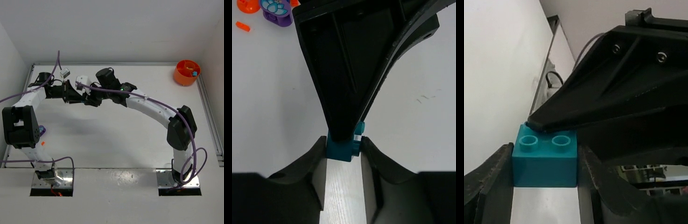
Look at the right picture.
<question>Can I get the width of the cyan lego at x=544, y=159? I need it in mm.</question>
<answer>Around 30 millimetres across.</answer>
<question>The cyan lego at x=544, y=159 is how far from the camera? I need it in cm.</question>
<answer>About 12.9 centimetres.</answer>
